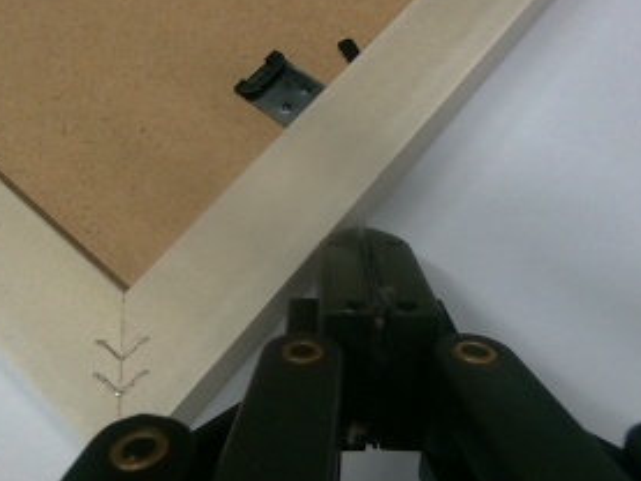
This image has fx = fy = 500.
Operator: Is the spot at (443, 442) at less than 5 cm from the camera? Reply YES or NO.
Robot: NO
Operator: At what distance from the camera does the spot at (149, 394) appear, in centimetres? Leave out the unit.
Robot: 9.4
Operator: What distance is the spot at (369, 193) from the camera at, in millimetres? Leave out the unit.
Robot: 116
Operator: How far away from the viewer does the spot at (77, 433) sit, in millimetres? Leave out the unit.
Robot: 92
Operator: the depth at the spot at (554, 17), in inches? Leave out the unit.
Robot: 6.3
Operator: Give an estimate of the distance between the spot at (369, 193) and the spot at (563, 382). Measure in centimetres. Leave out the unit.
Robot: 6.4
